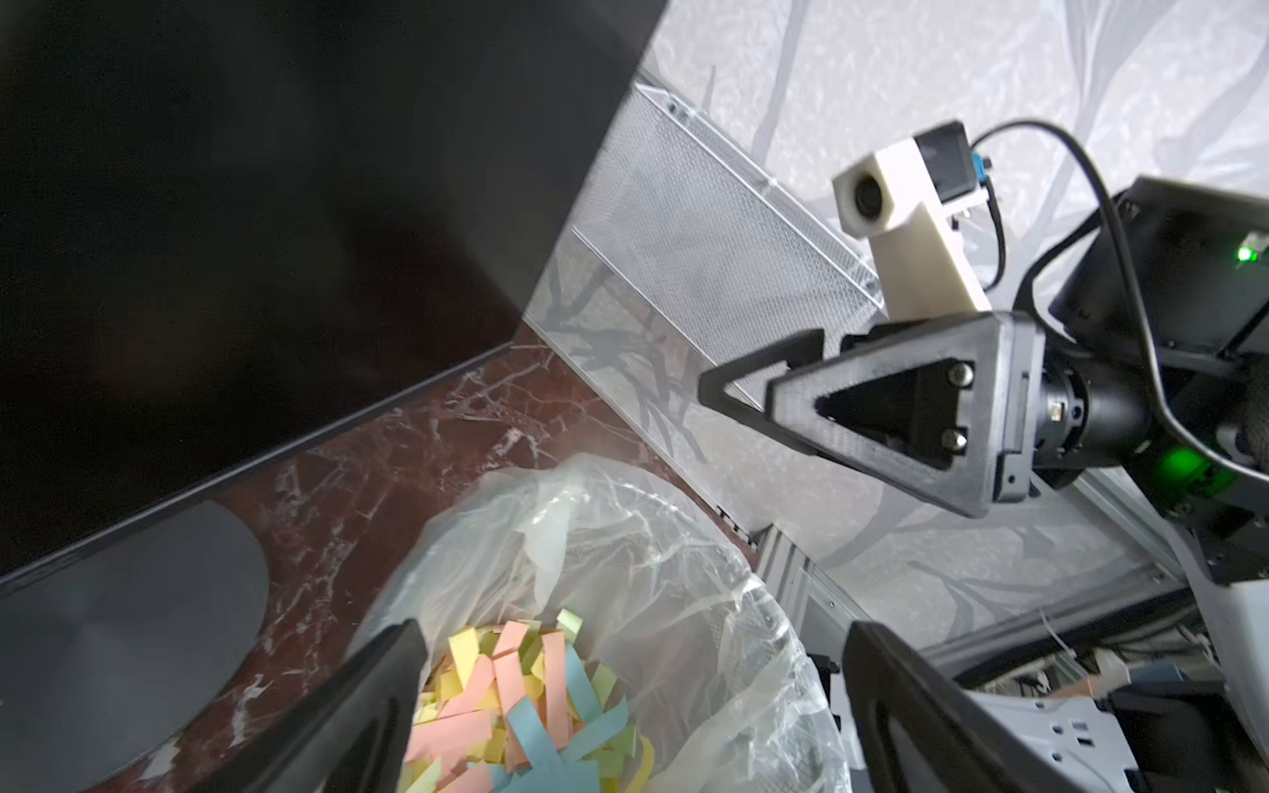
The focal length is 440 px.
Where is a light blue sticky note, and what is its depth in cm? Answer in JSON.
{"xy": [579, 684], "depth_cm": 37.8}
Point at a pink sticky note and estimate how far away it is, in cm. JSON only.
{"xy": [464, 703], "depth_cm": 33.9}
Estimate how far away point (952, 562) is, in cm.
63.3
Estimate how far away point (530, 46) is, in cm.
20.8
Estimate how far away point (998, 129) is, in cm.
43.8
